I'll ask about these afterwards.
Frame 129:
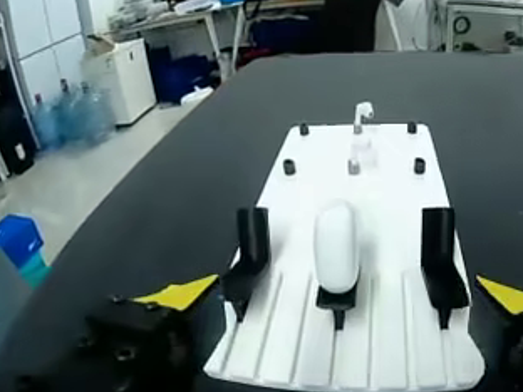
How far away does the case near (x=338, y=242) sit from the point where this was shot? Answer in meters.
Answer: about 0.2 metres
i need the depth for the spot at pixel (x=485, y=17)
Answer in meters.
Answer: about 2.3 metres
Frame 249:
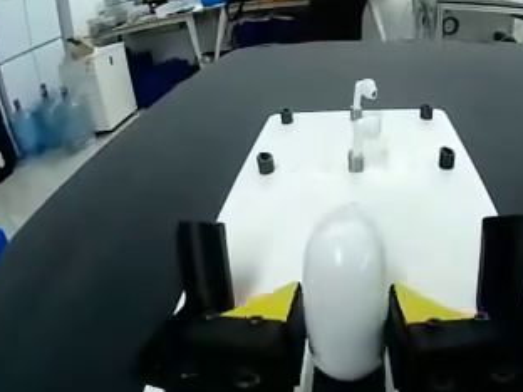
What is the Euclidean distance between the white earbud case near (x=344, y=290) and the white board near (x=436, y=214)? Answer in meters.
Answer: about 0.1 metres
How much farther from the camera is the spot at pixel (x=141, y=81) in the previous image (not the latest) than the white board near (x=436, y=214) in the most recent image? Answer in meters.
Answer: 2.6 metres
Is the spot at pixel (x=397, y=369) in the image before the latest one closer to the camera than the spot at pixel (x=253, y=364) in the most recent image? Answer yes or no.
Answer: no
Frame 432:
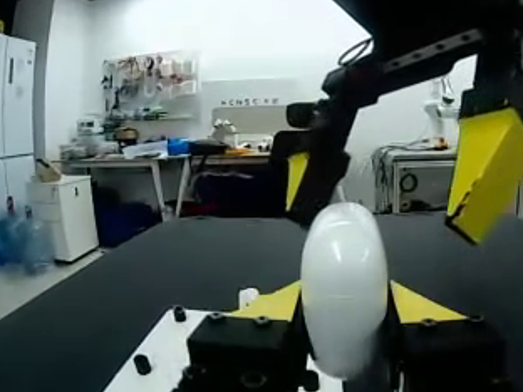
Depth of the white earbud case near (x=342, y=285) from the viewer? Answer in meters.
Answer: about 0.1 metres
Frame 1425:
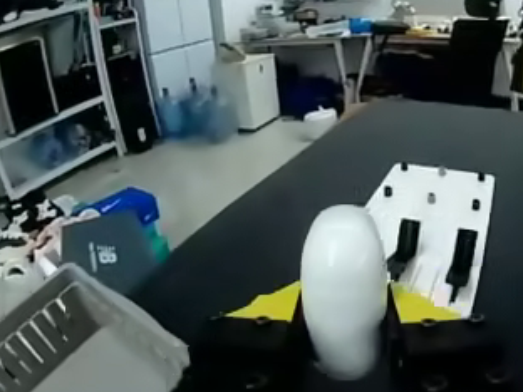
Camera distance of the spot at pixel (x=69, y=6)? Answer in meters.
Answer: about 2.4 metres
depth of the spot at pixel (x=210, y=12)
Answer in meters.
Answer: about 3.4 metres
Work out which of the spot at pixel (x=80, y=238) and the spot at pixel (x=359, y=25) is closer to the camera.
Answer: the spot at pixel (x=80, y=238)
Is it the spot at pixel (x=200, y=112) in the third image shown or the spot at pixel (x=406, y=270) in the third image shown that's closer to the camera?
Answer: the spot at pixel (x=406, y=270) in the third image shown
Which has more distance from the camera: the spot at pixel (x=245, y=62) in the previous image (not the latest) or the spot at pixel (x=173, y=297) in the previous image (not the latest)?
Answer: the spot at pixel (x=245, y=62) in the previous image (not the latest)
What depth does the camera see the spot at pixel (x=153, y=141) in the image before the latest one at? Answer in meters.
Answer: about 3.0 metres
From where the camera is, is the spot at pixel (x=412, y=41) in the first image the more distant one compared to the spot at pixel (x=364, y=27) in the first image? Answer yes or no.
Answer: yes
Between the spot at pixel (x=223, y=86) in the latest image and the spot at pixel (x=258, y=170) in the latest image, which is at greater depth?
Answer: the spot at pixel (x=223, y=86) in the latest image
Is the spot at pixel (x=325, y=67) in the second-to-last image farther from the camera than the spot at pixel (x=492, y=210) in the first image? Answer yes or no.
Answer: yes
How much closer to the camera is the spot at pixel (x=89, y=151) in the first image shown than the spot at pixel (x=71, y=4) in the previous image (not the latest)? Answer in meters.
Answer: 0.6 metres
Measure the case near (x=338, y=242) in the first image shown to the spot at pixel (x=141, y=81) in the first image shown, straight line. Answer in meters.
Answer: about 2.9 metres
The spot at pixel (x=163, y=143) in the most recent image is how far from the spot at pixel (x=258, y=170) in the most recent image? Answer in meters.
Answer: about 1.3 metres
